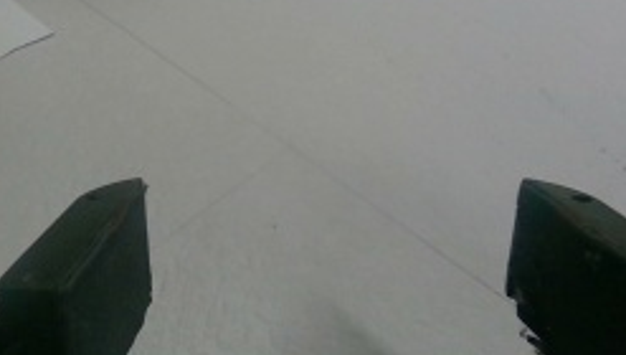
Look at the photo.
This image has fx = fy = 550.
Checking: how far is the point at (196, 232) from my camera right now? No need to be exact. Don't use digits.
one hundred fifty-five millimetres
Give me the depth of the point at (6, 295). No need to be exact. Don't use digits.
sixty-two millimetres
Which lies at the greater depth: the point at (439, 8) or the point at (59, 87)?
the point at (439, 8)
